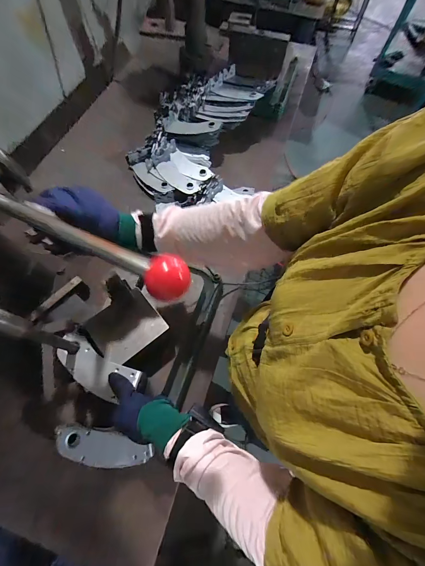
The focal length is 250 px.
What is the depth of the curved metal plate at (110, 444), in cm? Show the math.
Edge pixels: (55, 441), (153, 455)
Physical size ≈ 19.2 cm
Size in pixels = √((153 - 55)² + (455 - 441)²) = 99 px
Depth = focal length × physical size / size in pixels = 250 × 19.2 / 99 = 48.5 cm
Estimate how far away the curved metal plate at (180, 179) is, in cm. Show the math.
Edge pixels: (158, 164), (197, 191)
Physical size ≈ 15.4 cm
Size in pixels = √((197 - 158)² + (191 - 164)²) = 47 px
Depth = focal length × physical size / size in pixels = 250 × 15.4 / 47 = 81.9 cm
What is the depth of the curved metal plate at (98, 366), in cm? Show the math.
Edge pixels: (65, 334), (144, 383)
Physical size ≈ 16.8 cm
Size in pixels = √((144 - 65)² + (383 - 334)²) = 93 px
Depth = focal length × physical size / size in pixels = 250 × 16.8 / 93 = 45.2 cm
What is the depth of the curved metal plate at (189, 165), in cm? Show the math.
Edge pixels: (170, 154), (210, 178)
Physical size ≈ 15.1 cm
Size in pixels = √((210 - 170)² + (178 - 154)²) = 47 px
Depth = focal length × physical size / size in pixels = 250 × 15.1 / 47 = 80.3 cm
